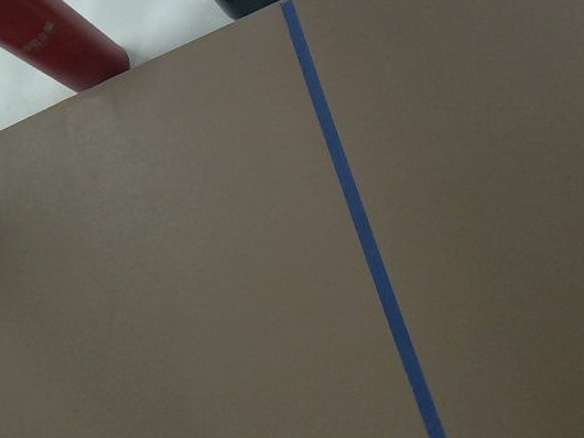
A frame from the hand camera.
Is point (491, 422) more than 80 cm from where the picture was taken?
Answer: no
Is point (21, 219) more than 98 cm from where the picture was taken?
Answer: no
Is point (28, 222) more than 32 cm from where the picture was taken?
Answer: yes
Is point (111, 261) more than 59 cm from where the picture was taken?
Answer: no
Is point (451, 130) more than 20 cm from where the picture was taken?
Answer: yes
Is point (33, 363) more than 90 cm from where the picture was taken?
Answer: no
